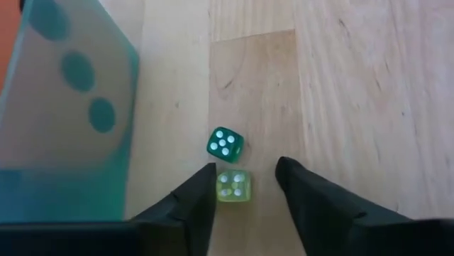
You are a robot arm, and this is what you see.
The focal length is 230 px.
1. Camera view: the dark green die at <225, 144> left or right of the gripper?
Measured against the claw, the dark green die at <225, 144> lies left.
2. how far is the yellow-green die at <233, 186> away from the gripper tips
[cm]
The gap from the gripper tips to the yellow-green die at <233, 186> is around 1.1 cm.
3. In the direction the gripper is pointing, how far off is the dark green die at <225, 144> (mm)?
Measured along the approach axis, the fingertips are short of the dark green die at <225, 144> by 6 mm.
